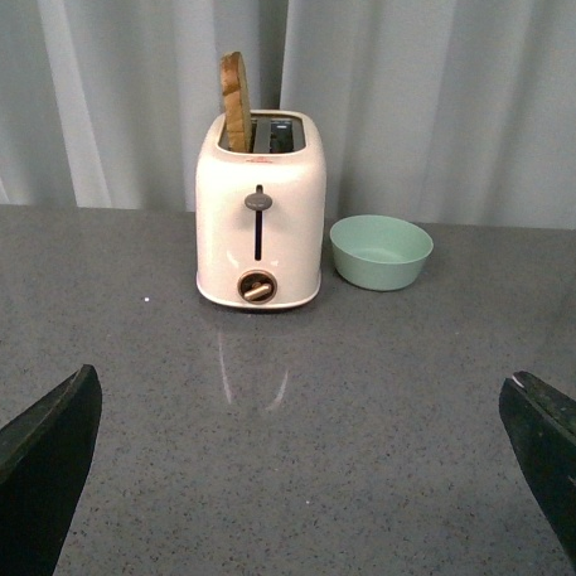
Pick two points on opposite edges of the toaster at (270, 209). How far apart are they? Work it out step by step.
Actual size: about 12.2 cm
Opposite edges: (195, 209), (323, 209)
Size in pixels = 323 - 195 = 128 px
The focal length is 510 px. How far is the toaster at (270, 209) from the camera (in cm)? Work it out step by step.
Distance = focal length * actual size / size in pixels = 510 * 12.2 / 128 = 48.6 cm
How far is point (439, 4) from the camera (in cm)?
58.4
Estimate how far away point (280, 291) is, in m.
0.507
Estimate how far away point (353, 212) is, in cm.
76.1
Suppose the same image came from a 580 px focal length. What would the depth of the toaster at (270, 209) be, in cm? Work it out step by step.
Distance = focal length * actual size / size in pixels = 580 * 12.2 / 128 = 55.3 cm
